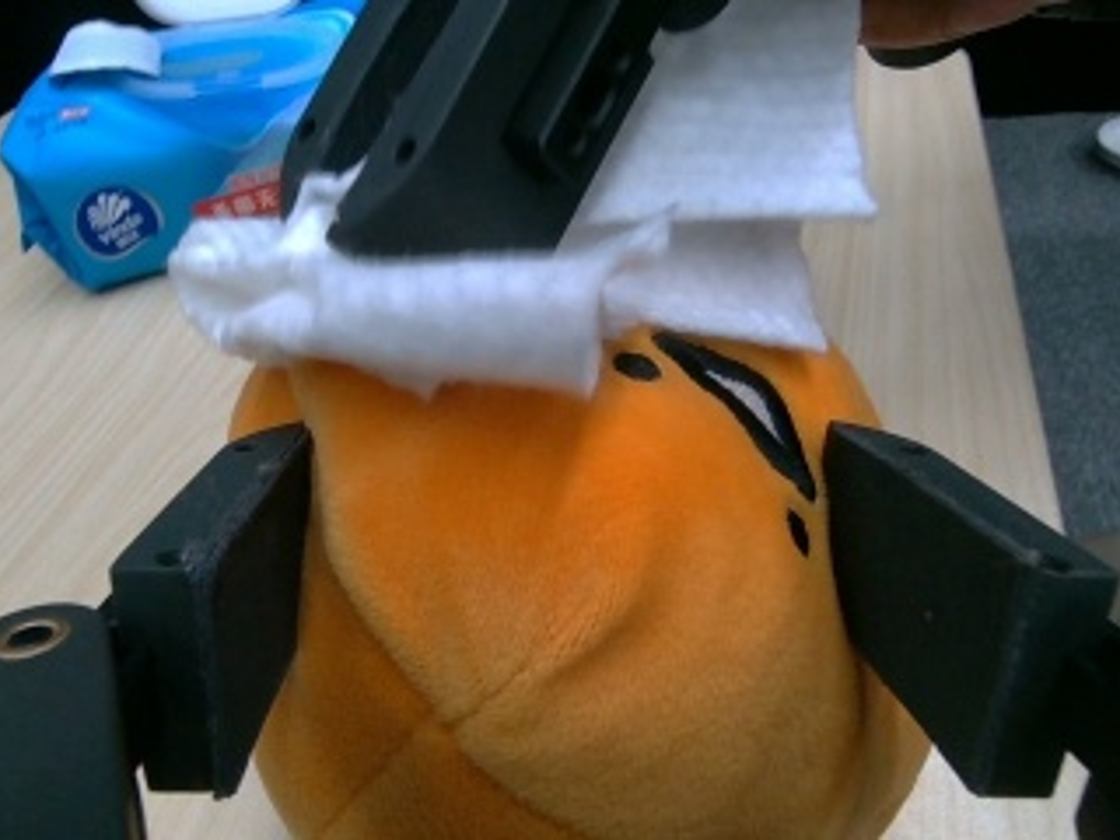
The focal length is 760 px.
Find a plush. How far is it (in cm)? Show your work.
Position in the image: (579, 673)
Endpoints: (302, 615), (832, 575)
Size in pixels = √((832 − 302)² + (615 − 575)²) = 532 px
Real size ≈ 5.9 cm
Depth = focal length × real size ÷ size in pixels = 760 × 5.9 ÷ 532 = 8.4 cm
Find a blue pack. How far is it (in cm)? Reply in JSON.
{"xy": [141, 145], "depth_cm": 29.7}
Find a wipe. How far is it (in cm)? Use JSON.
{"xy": [733, 155], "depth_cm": 9.5}
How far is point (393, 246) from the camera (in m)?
0.076
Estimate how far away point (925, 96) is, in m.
0.325
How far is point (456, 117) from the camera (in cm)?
7.5
